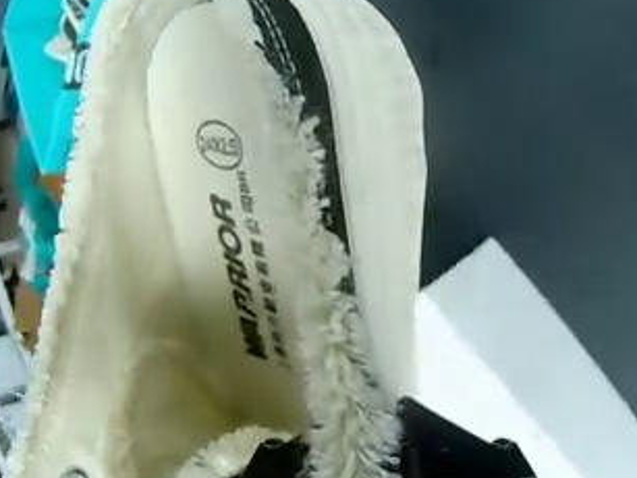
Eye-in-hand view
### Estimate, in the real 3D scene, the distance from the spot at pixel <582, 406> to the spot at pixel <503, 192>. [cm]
16.8

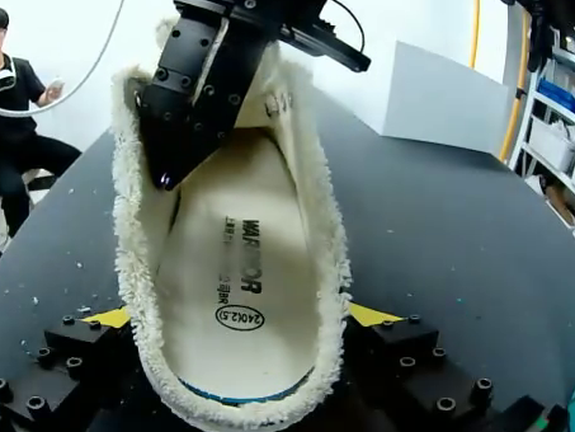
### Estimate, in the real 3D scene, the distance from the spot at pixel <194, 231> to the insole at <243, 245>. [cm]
2.6

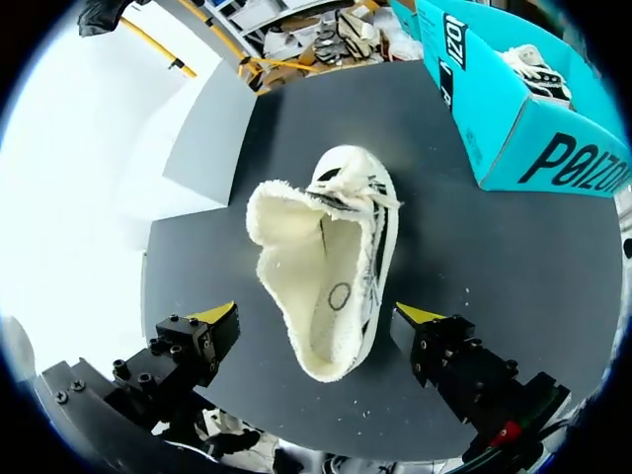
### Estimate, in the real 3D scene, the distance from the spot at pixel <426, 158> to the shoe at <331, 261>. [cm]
17.9

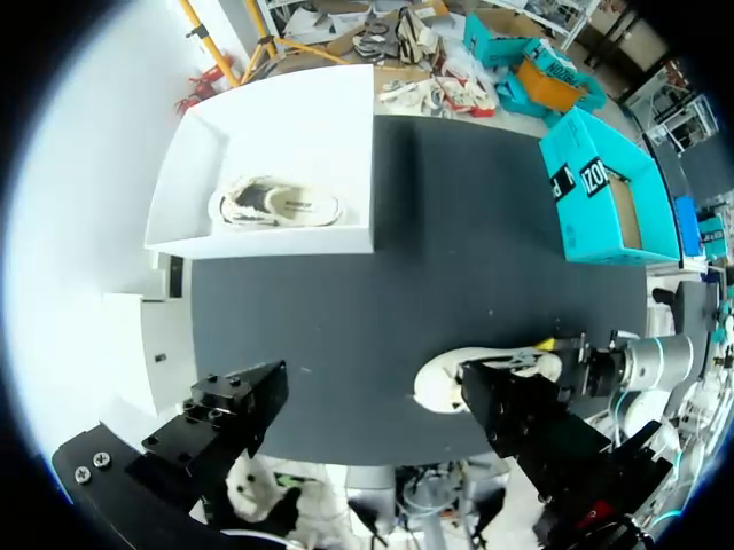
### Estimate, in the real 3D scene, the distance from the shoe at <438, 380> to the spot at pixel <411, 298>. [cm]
13.7

